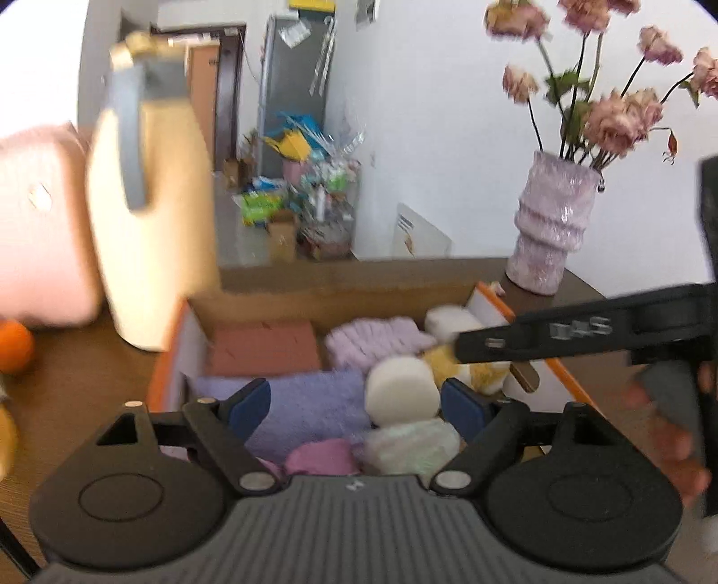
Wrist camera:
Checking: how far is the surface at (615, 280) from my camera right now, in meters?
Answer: 0.555
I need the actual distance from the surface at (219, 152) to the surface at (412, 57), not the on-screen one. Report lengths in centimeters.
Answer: 339.6
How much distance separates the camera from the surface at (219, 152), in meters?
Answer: 3.791
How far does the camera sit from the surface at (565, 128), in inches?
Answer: 14.9
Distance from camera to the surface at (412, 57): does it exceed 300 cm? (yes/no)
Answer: no
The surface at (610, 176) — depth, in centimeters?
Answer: 52.5
